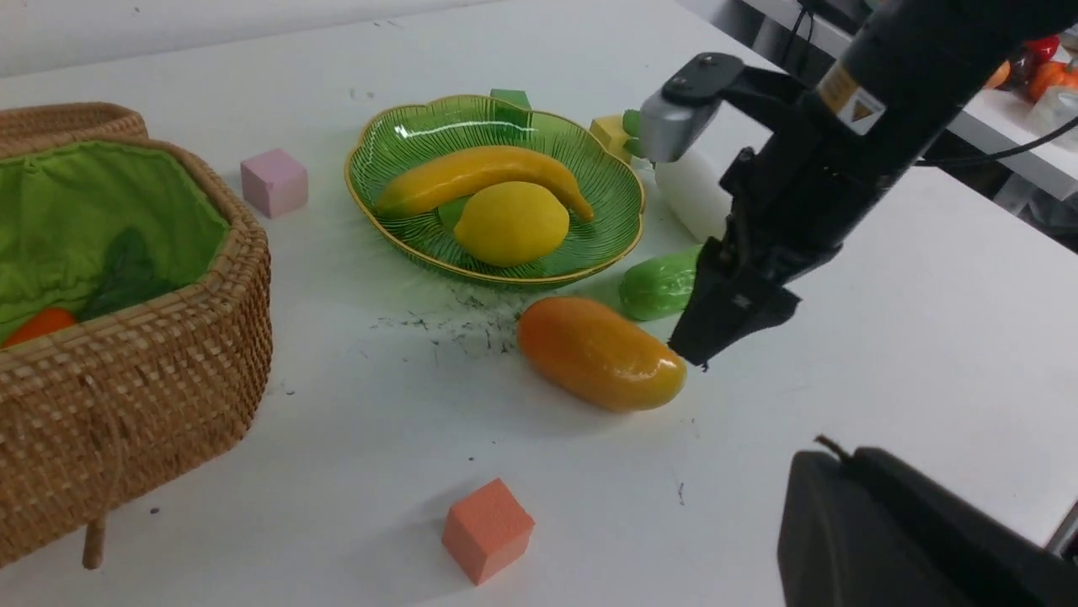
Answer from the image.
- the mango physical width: 6 centimeters
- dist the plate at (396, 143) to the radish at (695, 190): 26 centimeters
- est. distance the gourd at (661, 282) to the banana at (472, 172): 18 centimeters
